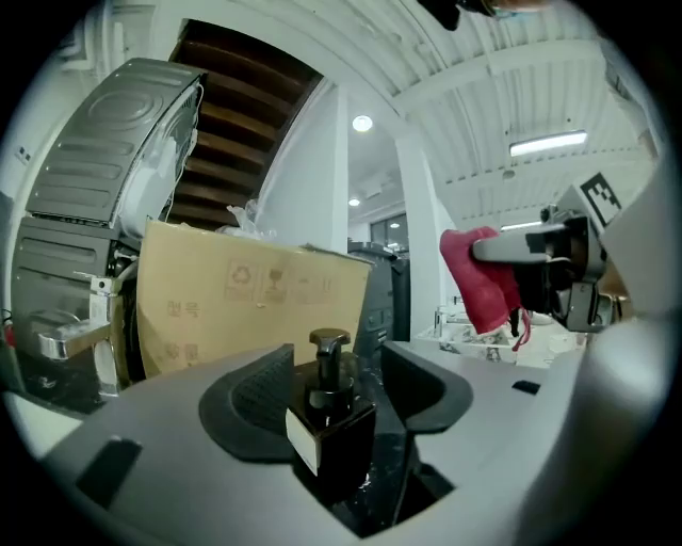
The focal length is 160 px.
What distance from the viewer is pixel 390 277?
3.925 ft

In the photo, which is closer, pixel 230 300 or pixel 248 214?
pixel 230 300

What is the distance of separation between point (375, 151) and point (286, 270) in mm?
3167

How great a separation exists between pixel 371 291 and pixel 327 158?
0.852 metres

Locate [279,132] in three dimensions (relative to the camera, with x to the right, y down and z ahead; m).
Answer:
(-0.579, -1.322, 1.251)

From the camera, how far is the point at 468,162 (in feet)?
6.041

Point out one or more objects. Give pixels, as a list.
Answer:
- soap dispenser (333,421)

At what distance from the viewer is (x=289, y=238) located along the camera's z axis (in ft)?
3.484

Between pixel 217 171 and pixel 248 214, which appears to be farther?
pixel 217 171

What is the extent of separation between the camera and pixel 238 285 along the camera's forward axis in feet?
0.808

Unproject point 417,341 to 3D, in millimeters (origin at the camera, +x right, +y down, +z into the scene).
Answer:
(371, 353, 674)

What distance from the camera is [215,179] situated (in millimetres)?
1307

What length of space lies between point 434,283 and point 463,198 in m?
2.992

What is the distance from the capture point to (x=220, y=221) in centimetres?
164.6

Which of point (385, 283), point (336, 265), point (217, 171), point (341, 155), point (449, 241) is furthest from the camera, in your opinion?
point (217, 171)

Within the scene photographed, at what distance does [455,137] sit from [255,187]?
8.466 ft

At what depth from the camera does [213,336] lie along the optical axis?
0.718ft

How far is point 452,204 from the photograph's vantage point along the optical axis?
301.0 cm
